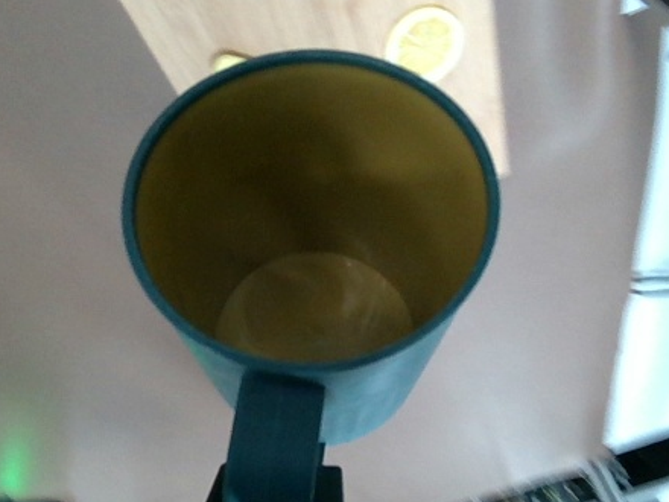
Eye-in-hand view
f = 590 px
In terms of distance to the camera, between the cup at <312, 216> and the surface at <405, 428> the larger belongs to the surface at <405, 428>.
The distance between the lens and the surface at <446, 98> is 135 mm.
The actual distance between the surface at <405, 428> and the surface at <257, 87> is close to 935 mm.
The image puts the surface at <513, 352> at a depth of 882 mm.
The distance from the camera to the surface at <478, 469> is 1243 mm.
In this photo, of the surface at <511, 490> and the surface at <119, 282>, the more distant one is the surface at <511, 490>.
